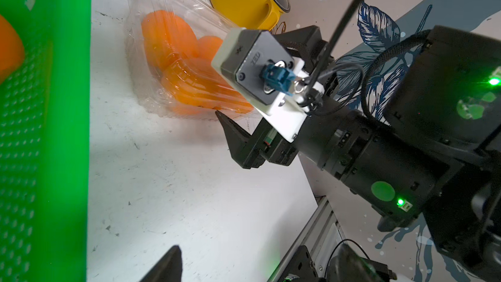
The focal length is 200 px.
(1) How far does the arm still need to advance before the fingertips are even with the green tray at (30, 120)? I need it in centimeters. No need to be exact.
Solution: 5 cm
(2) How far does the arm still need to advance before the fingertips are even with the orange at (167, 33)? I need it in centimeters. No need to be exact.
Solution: 21 cm
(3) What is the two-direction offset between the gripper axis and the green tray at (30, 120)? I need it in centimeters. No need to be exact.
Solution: left by 14 cm, up by 4 cm
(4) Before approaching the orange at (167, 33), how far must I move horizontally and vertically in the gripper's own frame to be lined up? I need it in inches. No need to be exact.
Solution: left by 4 in, up by 3 in
